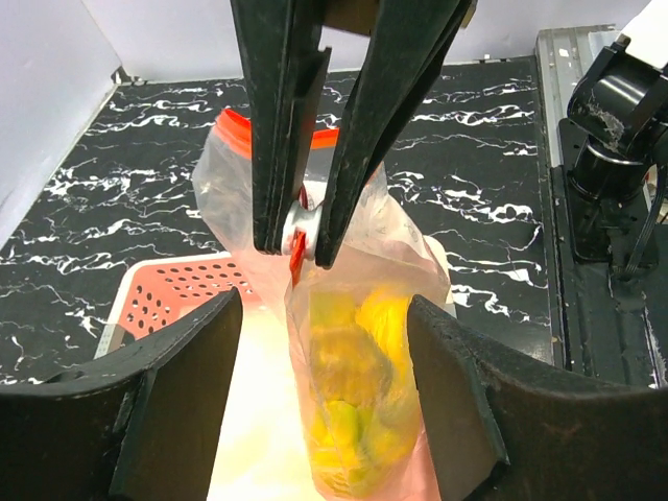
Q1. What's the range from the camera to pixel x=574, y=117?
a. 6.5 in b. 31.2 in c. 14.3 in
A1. c. 14.3 in

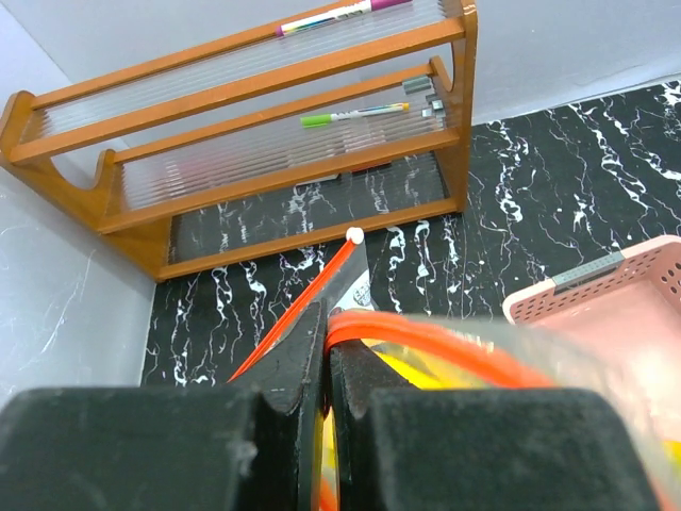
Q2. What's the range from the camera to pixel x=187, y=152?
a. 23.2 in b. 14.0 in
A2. a. 23.2 in

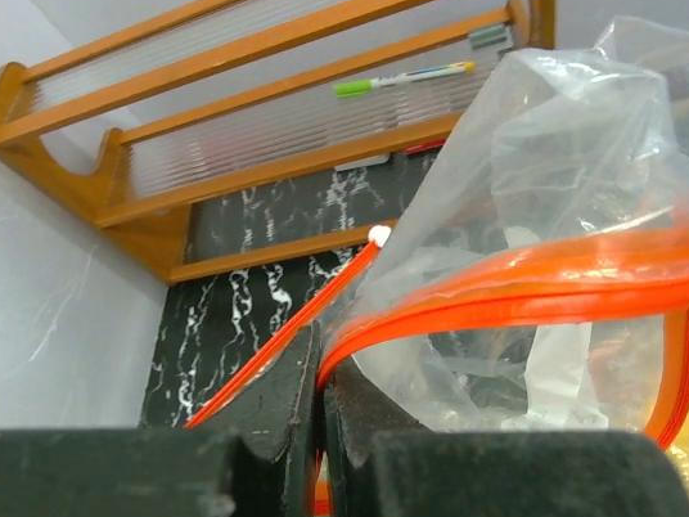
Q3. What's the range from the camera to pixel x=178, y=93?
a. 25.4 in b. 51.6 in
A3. a. 25.4 in

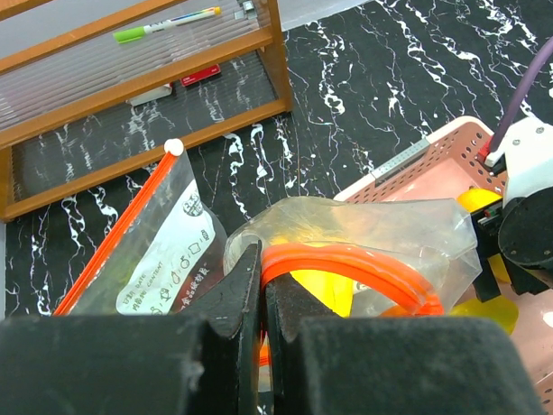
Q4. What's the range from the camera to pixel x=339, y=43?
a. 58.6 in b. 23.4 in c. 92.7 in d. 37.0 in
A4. b. 23.4 in

